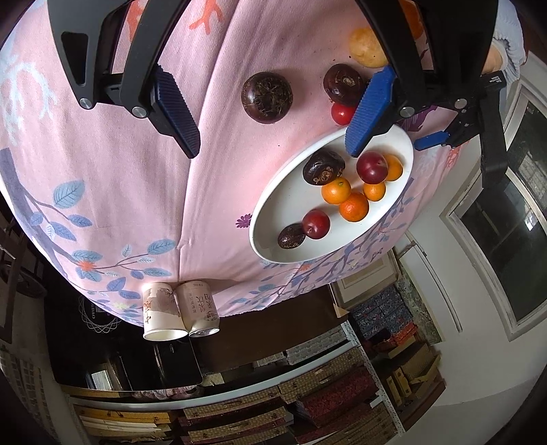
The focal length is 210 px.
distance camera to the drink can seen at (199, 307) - 29.6 cm.
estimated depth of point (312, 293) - 120.6 cm.
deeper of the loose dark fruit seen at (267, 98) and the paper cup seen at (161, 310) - The paper cup.
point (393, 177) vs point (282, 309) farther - Point (282, 309).
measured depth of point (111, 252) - 19.3 cm.
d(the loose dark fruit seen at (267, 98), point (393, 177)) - 20.0 cm.
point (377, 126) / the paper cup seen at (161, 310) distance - 32.8 cm.
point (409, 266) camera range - 133.5 cm.
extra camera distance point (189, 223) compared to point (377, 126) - 14.3 cm.
